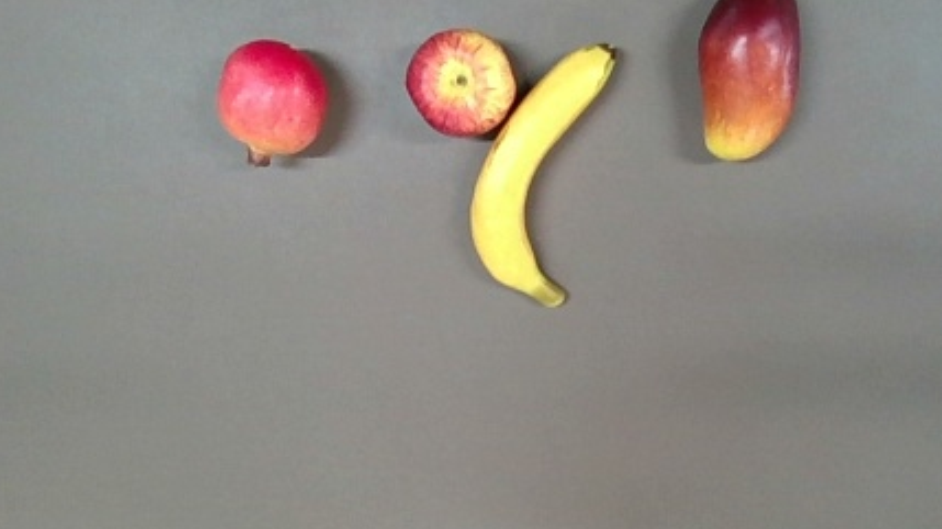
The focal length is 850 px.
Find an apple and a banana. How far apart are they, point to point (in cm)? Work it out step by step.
Apple: pixel (464, 82), depth ≈ 56.8 cm
Banana: pixel (506, 181), depth ≈ 59.8 cm
Difference across the image ≈ 6.7 cm
Depth difference = 59.8 - 56.8 = 3.0 cm
Total distance = sqrt(difference across the image^2 + depth difference^2) = sqrt(6.7^2 + 3.0^2) = 7.3 cm
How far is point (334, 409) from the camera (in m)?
0.69
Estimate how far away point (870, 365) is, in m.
0.64
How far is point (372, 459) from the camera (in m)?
0.69
